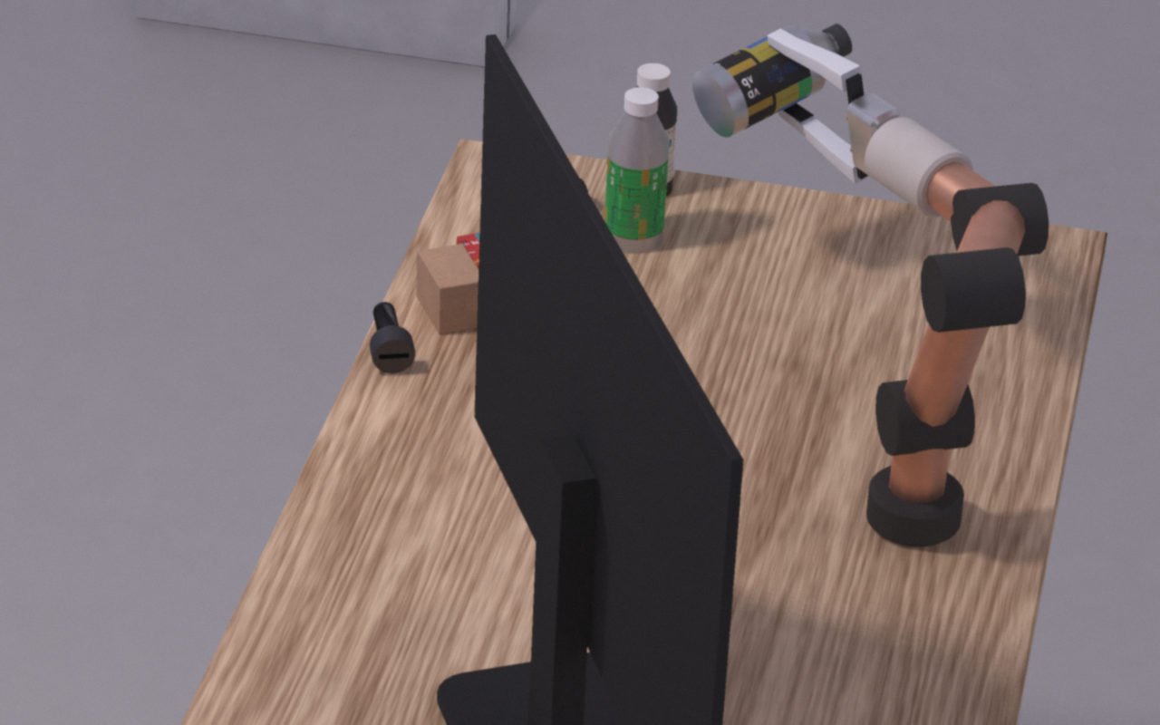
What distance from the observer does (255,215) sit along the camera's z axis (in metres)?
5.192

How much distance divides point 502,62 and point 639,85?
0.707 m

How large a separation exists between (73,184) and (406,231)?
47.3 cm

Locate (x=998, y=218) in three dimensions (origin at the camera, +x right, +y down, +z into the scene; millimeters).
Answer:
(337, -116, 3045)

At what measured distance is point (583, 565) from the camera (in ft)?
8.885

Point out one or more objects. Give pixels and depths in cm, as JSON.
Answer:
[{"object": "bolt", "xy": [391, 341], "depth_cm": 324.2}]

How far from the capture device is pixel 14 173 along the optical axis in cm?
525.7

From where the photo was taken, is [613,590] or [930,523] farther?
[930,523]

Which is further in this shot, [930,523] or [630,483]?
[930,523]

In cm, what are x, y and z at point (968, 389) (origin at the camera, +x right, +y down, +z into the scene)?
(31.2, 2.1, 303.8)

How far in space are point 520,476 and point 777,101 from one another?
0.589 metres

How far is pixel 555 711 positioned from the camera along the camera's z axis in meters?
2.777

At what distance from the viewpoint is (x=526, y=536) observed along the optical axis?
3.075 metres

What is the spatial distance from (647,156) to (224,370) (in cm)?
159.4

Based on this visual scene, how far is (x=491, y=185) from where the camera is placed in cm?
284.5

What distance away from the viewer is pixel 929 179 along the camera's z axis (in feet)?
10.383

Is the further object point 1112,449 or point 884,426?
point 1112,449

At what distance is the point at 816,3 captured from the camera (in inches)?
226.85
